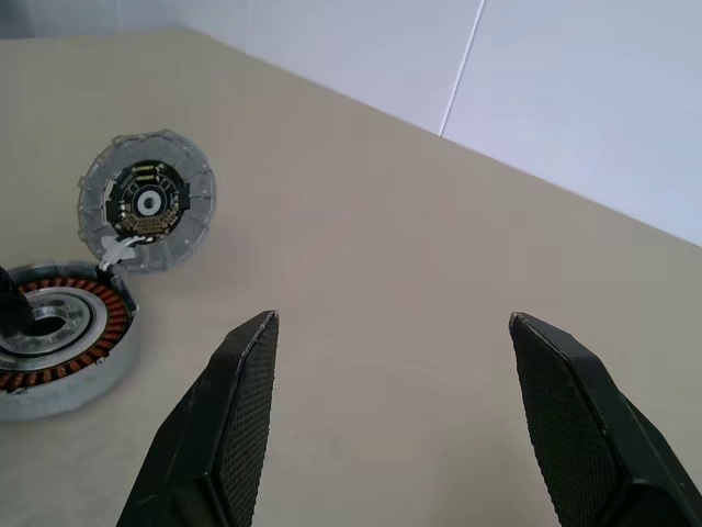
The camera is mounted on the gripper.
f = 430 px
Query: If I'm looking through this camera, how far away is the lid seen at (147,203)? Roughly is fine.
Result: 0.26 m
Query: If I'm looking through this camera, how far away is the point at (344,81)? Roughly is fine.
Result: 0.64 m
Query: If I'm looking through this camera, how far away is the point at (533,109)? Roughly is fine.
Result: 0.51 m
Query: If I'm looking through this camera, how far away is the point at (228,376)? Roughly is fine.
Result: 0.08 m
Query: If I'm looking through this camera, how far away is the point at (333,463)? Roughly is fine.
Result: 0.21 m
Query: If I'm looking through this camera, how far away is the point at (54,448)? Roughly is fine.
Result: 0.19 m
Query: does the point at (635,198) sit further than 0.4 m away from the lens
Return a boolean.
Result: True
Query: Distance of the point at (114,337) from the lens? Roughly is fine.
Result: 0.22 m
